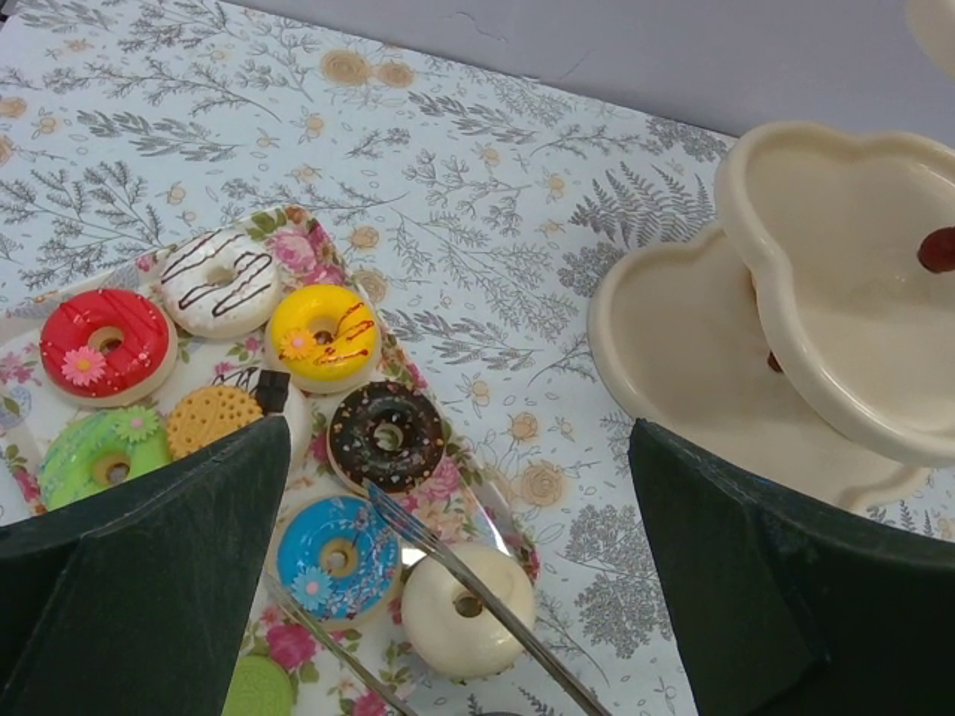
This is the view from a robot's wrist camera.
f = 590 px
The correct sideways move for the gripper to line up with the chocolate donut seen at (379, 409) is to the left.
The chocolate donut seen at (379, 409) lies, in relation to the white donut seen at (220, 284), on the right side of it in the image.
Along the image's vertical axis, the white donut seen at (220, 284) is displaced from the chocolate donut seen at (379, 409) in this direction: up.
